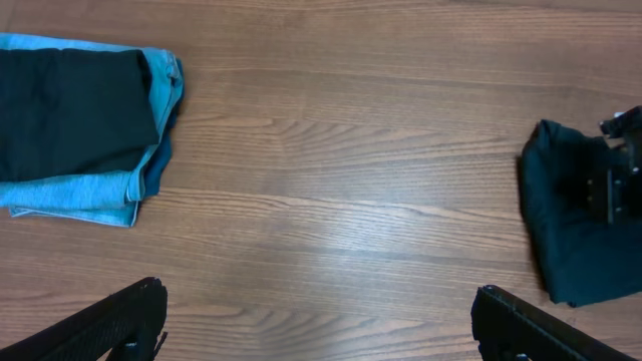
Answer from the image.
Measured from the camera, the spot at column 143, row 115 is 402 mm away.
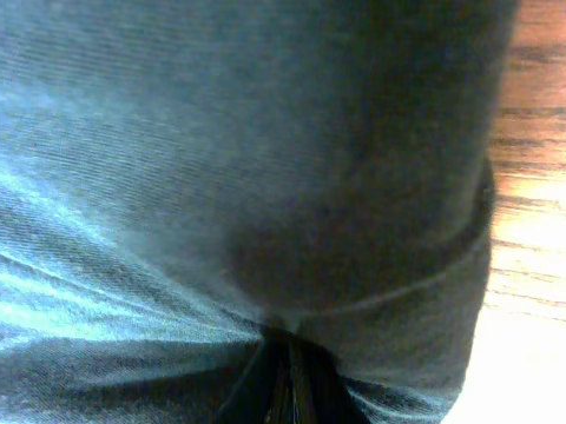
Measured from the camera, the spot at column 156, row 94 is 61 mm away.
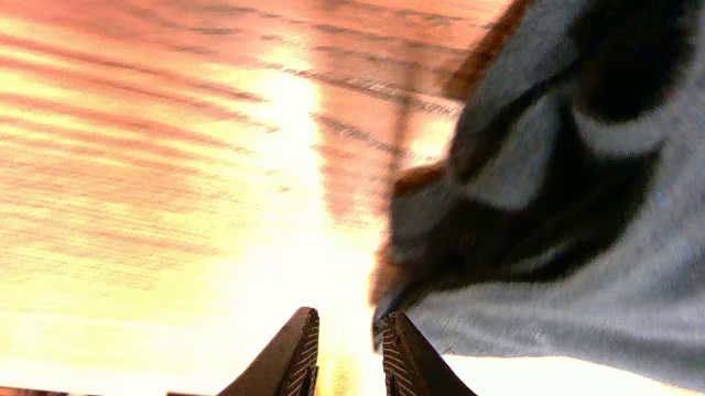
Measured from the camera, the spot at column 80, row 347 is 232 mm away.
